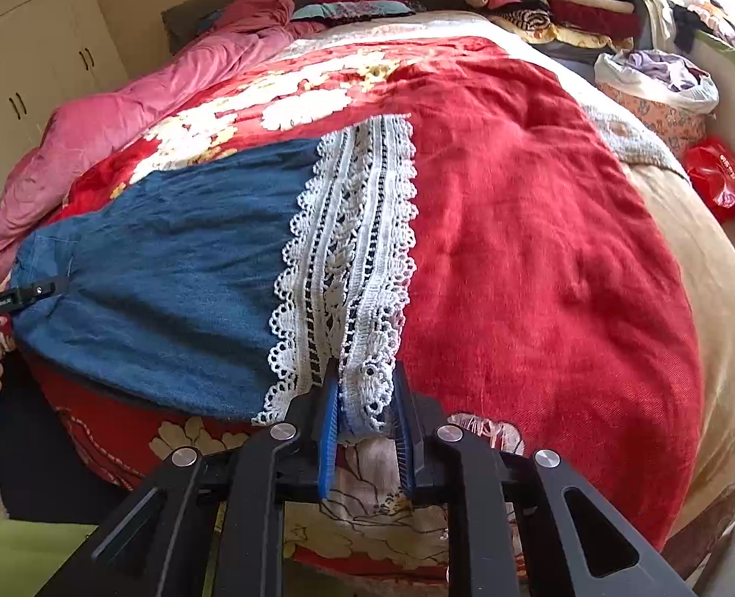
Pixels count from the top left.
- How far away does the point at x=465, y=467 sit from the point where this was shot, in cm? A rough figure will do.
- 6 centimetres or so.
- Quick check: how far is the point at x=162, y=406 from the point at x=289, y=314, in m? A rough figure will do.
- 0.10 metres
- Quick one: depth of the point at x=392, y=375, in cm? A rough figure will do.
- I'd estimate 11 centimetres.
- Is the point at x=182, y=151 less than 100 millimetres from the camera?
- No
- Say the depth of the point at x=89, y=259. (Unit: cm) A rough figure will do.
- Approximately 22 centimetres.
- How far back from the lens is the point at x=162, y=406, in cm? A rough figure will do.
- It's about 15 centimetres away.
